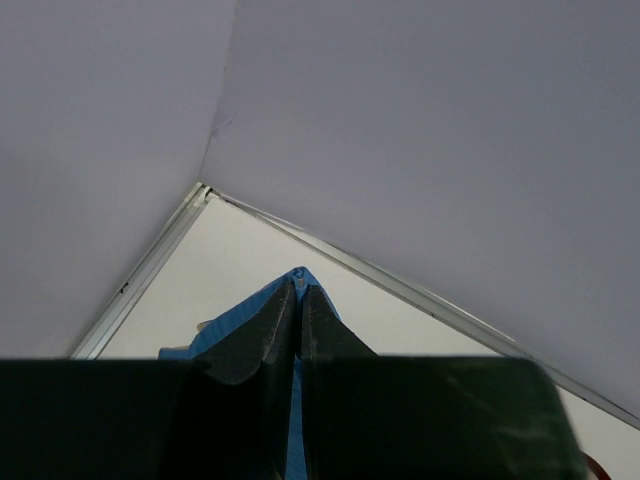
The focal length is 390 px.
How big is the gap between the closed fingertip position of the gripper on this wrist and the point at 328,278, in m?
0.591

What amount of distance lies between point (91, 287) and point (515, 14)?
1.841ft

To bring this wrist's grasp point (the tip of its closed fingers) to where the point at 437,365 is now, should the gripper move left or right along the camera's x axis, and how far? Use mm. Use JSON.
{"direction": "right", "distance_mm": 16}

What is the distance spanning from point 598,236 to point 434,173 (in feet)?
0.802

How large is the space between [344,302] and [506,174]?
13.82 inches

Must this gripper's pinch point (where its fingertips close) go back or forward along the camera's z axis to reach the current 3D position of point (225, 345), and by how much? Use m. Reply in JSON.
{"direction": "back", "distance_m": 0.063}

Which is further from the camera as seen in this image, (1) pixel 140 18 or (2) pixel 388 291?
(2) pixel 388 291

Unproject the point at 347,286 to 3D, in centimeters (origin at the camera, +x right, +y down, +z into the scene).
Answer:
(6.1, 7.6, 74.6)

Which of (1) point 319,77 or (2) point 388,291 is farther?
(2) point 388,291

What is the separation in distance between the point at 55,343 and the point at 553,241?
27.04 inches

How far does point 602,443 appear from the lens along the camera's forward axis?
2.569 ft

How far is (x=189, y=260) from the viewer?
65.8 centimetres

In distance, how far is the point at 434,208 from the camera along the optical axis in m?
0.613

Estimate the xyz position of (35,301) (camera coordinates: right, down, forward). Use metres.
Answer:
(-0.264, 0.052, 0.363)

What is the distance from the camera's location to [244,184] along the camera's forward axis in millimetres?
731

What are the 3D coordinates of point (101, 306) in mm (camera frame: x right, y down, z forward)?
(-307, 86, 556)

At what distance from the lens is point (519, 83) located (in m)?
0.424

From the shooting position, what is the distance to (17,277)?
0.316m

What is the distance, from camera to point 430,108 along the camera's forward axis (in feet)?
1.590

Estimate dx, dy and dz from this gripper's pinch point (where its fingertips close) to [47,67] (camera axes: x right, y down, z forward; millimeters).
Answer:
(-157, -126, 85)

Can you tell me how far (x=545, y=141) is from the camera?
46.4 cm

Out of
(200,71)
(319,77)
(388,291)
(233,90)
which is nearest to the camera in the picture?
(200,71)

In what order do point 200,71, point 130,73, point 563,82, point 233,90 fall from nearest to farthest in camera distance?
point 130,73
point 563,82
point 200,71
point 233,90

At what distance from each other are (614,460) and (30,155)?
41.68 inches

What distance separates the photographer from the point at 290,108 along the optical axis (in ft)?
1.838

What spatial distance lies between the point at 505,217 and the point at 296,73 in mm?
363
